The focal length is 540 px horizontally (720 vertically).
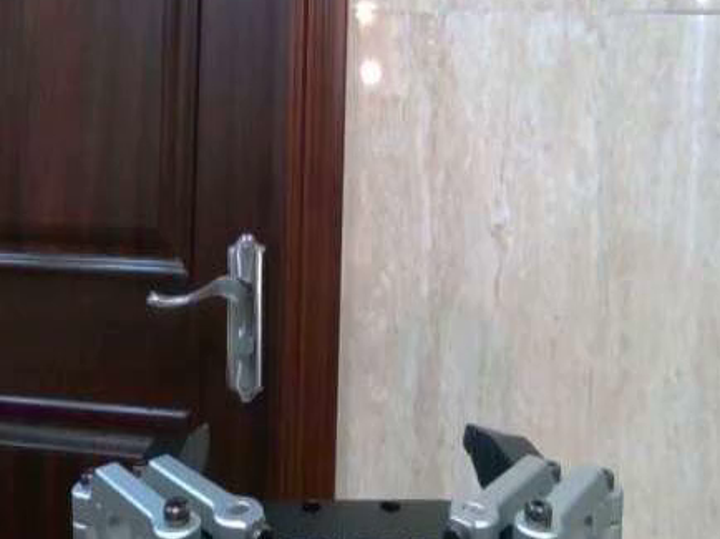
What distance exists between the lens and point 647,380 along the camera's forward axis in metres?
0.524

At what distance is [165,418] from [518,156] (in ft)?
1.482

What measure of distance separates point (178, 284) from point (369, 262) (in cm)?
24.8

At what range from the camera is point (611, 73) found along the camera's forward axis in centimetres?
52.4

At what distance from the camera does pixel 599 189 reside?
52.4cm

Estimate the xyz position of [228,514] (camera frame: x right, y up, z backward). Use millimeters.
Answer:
(-31, -43, -124)

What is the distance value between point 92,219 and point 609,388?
586 millimetres

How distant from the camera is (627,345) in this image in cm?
52.4

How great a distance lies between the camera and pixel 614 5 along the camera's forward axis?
52.4 centimetres

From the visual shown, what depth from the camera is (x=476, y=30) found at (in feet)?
1.727

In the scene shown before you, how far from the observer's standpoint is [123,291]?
0.628 metres

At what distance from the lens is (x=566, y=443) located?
0.525m

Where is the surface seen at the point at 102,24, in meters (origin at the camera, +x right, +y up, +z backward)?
(-0.319, 0.228, -0.629)

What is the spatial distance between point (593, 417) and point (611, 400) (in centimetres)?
2.0

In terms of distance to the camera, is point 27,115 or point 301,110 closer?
point 301,110

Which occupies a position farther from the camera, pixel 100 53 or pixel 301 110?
pixel 100 53

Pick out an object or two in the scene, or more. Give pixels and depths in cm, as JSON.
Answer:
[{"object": "handle", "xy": [231, 304], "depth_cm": 60.7}]
